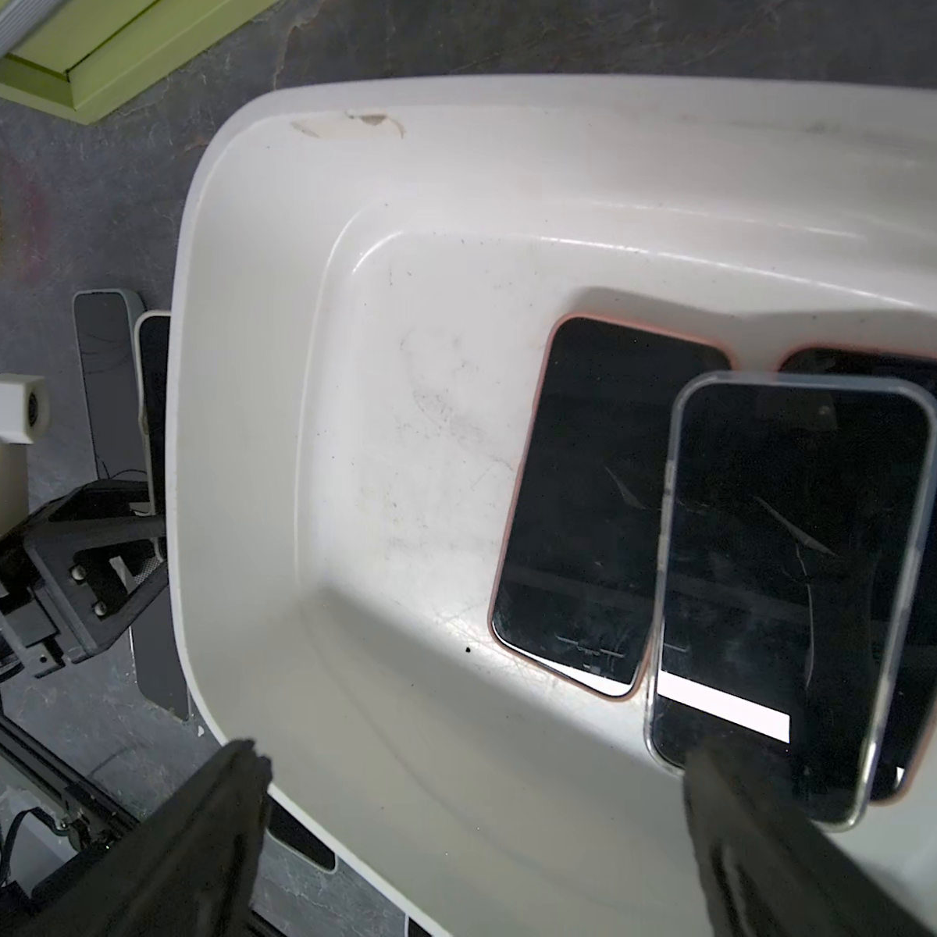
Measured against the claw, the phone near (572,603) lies right.
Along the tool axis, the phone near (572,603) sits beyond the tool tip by 0.121 meters.
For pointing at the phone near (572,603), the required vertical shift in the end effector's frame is down.
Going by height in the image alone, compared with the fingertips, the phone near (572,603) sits higher.
